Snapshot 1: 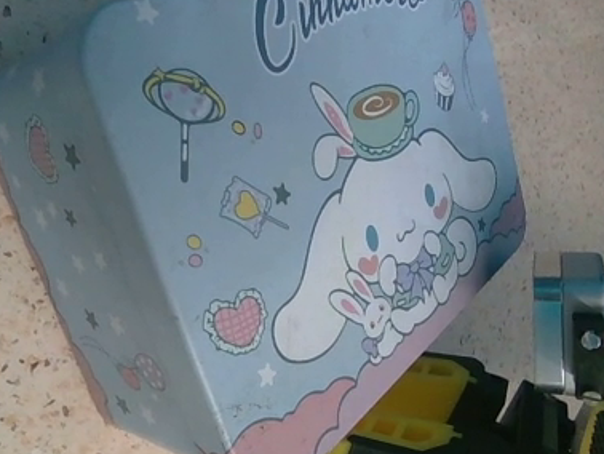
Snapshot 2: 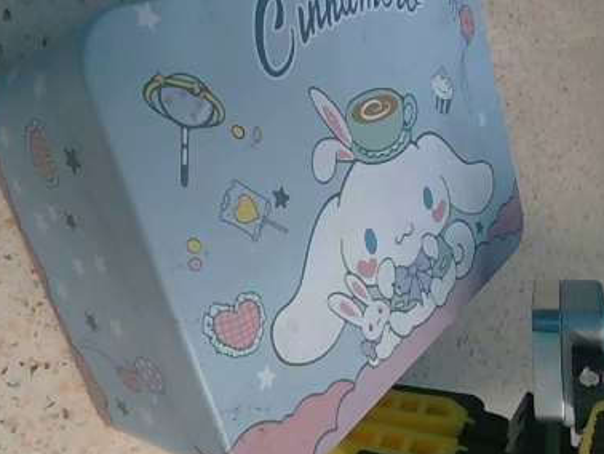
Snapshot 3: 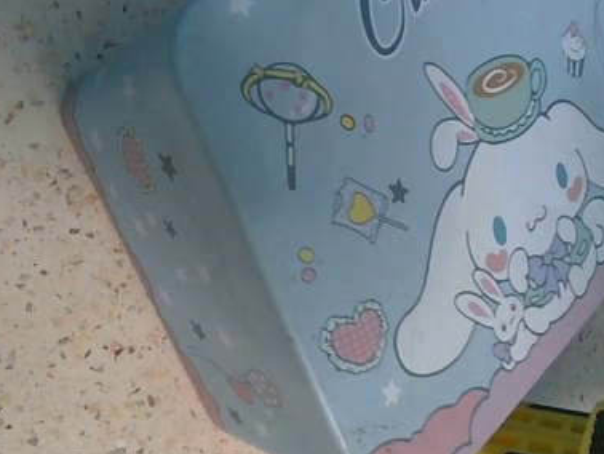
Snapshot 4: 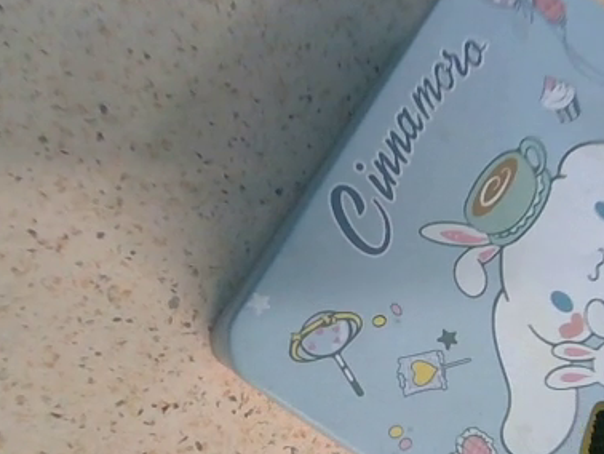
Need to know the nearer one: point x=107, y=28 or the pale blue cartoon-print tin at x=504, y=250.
the pale blue cartoon-print tin at x=504, y=250
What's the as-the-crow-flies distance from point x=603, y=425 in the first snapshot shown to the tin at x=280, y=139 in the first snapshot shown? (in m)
0.100 m
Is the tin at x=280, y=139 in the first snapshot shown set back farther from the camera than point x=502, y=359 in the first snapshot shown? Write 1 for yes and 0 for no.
0
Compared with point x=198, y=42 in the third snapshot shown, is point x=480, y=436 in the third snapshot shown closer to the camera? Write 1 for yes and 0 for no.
0
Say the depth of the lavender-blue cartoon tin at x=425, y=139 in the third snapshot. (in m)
0.152 m
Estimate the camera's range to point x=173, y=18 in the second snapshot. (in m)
0.139 m
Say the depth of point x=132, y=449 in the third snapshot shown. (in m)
0.185 m
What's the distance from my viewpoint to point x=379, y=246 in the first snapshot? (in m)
0.192 m
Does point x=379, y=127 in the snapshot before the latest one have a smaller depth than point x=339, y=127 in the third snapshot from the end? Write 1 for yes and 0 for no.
1
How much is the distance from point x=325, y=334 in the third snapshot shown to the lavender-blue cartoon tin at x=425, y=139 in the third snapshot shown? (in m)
0.054 m
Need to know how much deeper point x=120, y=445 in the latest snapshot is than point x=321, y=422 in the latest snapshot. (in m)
0.055 m
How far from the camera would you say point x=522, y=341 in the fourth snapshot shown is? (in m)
0.192 m
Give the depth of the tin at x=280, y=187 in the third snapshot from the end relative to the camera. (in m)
0.163 m
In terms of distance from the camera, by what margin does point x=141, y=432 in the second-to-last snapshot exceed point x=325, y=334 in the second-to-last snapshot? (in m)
0.052 m
